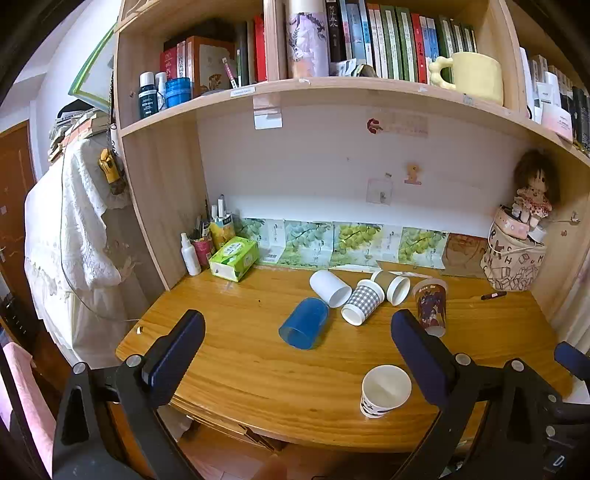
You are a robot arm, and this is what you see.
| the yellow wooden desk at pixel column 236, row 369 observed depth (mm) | 372 |
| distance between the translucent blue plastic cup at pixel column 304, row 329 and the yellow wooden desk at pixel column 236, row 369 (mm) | 153 |
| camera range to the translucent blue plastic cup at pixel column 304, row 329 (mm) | 391 |
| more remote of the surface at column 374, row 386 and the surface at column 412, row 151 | surface at column 412, row 151 |
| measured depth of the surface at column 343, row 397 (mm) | 314 |
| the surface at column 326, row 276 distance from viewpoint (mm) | 520 |
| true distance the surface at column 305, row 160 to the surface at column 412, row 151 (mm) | 291 |
